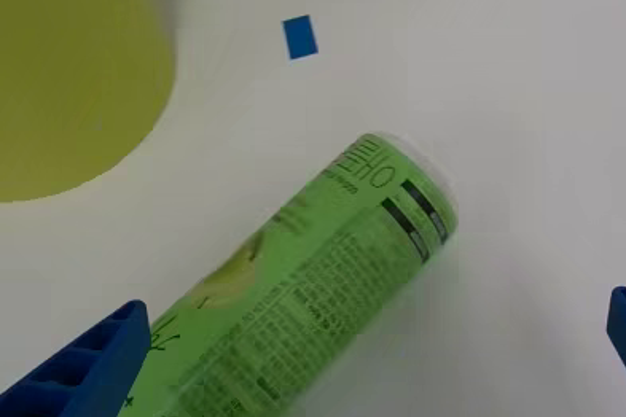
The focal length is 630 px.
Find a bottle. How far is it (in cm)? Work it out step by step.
Location: (295, 314)
Opposite edges: (174, 306), (281, 413)
Span in pixels = √((281 - 174)² + (413 - 306)²) = 151 px
True span ≈ 6.0 cm
Distance from the camera = focal length × true span / span in pixels = 630 × 6.0 / 151 = 25.0 cm
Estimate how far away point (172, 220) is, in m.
0.343
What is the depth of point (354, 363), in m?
0.285
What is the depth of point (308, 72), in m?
0.397
